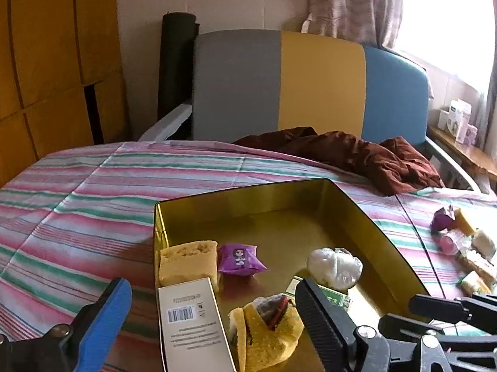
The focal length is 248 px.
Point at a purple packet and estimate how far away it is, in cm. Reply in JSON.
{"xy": [239, 258], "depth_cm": 27.4}
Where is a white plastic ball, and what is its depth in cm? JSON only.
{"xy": [335, 266], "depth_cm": 25.3}
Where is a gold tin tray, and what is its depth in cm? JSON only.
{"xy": [355, 211], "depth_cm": 30.7}
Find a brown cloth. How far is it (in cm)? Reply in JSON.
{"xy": [346, 156], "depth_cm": 48.2}
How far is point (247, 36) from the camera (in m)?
0.848
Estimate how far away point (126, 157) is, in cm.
58.1
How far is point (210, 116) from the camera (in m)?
1.019
